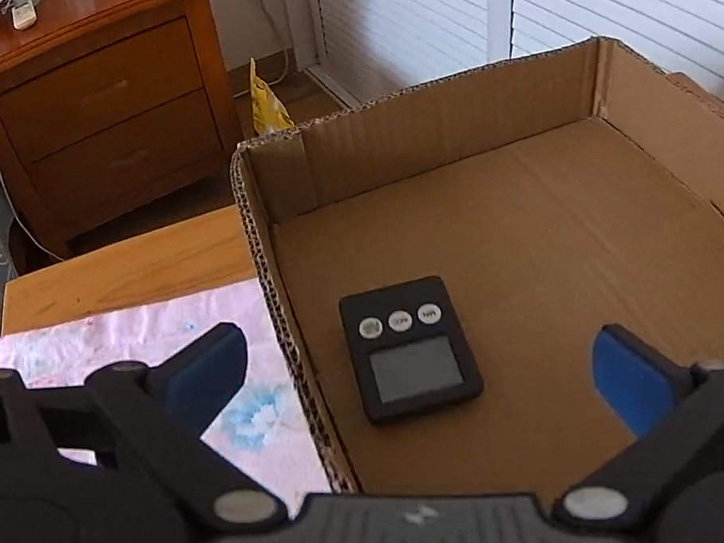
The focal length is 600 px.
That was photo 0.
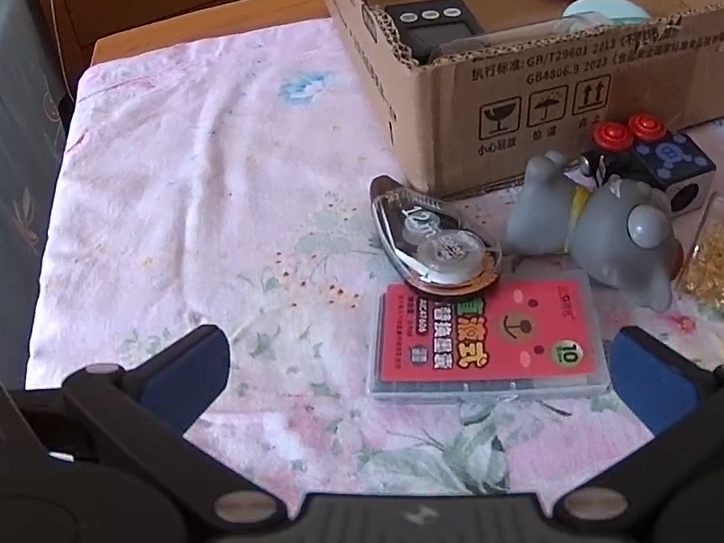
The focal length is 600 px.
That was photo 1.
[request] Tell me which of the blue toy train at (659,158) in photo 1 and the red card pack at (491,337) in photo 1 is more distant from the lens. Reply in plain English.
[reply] The blue toy train, by depth.
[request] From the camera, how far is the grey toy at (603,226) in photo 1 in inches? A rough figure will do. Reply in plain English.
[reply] 9 inches, roughly.
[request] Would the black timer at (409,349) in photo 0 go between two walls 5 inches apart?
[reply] Yes.
